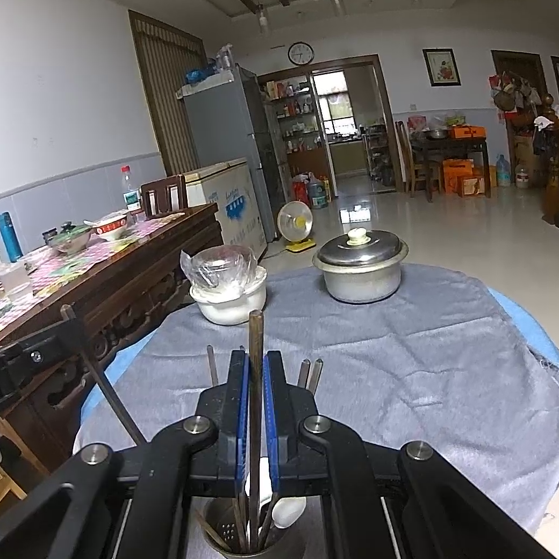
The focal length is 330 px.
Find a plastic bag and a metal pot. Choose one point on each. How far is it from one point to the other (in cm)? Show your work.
Plastic bag: at (220, 271), depth ~ 70.4 cm
Metal pot: at (360, 264), depth ~ 65.6 cm
Gap across the image ~ 29.1 cm
Depth gap = 70.4 - 65.6 = 4.8 cm
Total distance = sqrt(gap across the image**2 + depth gap**2) = sqrt(29.1**2 + 4.8**2) = 29.5 cm
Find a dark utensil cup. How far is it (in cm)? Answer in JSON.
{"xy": [282, 552], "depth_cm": 20.5}
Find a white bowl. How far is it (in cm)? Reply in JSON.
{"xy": [232, 312], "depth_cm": 72.1}
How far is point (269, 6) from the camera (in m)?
3.09
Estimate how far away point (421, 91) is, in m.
3.70
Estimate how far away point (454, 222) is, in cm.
273.8
